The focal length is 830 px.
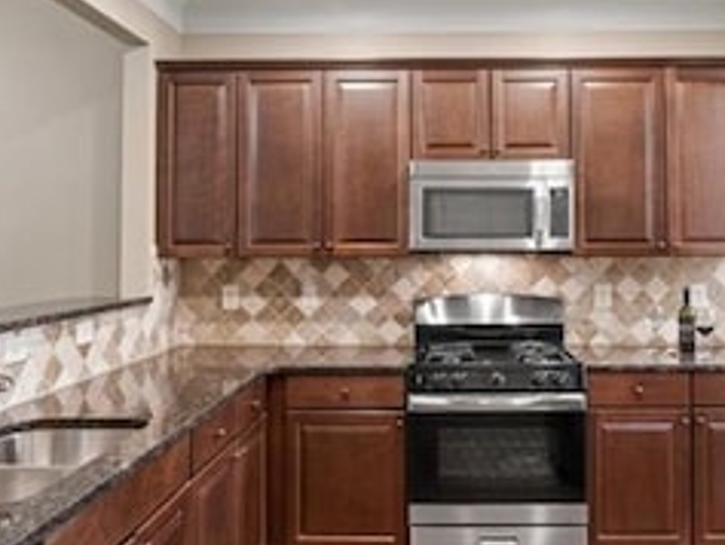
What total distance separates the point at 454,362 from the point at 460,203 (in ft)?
2.55

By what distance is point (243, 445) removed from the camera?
11.2ft

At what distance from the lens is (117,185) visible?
434cm

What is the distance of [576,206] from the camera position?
13.1 feet

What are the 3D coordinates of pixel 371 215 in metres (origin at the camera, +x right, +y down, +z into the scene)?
(0.06, -0.29, 4.11)

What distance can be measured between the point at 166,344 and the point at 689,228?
271cm

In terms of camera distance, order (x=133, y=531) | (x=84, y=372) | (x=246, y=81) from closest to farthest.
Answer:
(x=133, y=531), (x=84, y=372), (x=246, y=81)

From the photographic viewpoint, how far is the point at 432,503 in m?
3.68

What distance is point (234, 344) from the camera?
4539 millimetres

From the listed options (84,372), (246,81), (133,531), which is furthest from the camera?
(246,81)

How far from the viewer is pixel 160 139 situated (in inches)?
166

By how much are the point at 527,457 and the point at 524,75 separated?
1.84 metres

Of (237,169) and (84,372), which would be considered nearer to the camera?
(84,372)

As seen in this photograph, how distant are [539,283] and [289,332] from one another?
4.49 feet

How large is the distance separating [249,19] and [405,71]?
3.17 ft

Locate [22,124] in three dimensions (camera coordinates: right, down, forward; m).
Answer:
(-1.74, -0.78, 4.49)

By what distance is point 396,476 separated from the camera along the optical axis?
377 centimetres

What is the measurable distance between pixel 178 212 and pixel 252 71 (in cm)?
79

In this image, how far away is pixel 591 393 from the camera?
12.1 feet

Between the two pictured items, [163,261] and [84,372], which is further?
[163,261]

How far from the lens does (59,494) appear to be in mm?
1817

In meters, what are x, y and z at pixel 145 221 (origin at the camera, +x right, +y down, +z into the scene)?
(-1.03, -0.25, 4.16)
